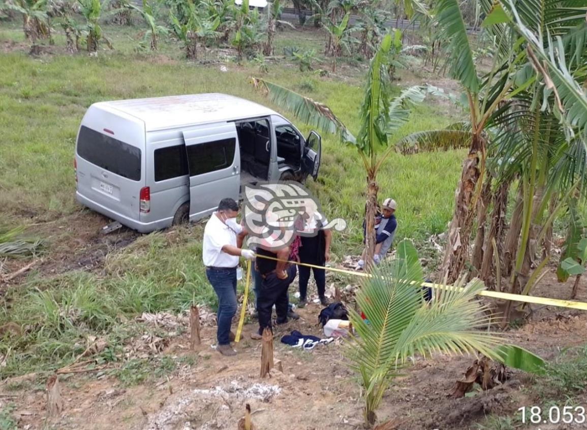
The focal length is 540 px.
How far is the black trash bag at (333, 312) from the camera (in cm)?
596.5
